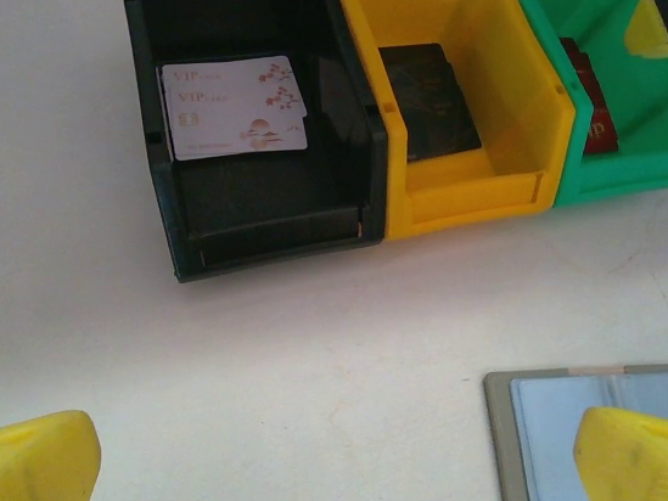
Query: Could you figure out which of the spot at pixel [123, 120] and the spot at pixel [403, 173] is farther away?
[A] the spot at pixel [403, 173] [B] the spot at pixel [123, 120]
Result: [B] the spot at pixel [123, 120]
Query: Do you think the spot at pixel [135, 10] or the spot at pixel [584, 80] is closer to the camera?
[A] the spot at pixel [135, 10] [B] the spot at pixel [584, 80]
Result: [A] the spot at pixel [135, 10]
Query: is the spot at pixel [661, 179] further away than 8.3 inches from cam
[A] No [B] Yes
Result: [B] Yes
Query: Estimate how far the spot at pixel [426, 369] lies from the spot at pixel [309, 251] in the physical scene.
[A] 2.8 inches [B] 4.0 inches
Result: [B] 4.0 inches
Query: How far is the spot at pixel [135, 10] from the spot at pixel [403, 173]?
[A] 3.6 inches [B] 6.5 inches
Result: [B] 6.5 inches
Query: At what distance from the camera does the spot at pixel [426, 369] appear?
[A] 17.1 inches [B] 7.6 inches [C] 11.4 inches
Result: [C] 11.4 inches
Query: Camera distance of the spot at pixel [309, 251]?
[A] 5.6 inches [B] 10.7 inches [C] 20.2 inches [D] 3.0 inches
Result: [B] 10.7 inches
